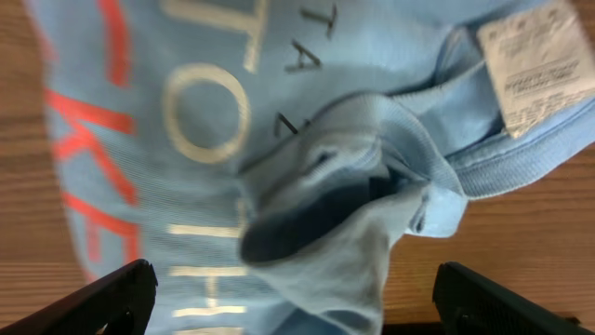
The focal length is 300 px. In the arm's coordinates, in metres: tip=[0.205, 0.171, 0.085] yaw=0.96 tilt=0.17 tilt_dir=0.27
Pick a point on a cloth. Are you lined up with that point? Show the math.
Cloth: pixel (184, 64)
Where the gripper would land: (274, 147)
Offset right in the picture ~ -0.043 m
Offset up in the picture ~ 0.044 m
Picture right, in the arm's axes = (cos(yaw), sin(yaw)) = (cos(0.96), sin(0.96)) = (0.574, 0.819)
Picture up, in the arm's axes = (-sin(yaw), cos(yaw)) = (-0.819, 0.574)
Move = offset right * picture right + offset up * picture up = -0.043 * (0.574, 0.819) + 0.044 * (-0.819, 0.574) = (-0.061, -0.010) m
Goal = tip + move = (0.205, 0.171) + (-0.061, -0.010) = (0.144, 0.161) m
Length of the move = sqrt((-0.061)**2 + (-0.010)**2) = 0.062 m
Lined up (within 0.02 m)? 0.062 >= 0.02, so no
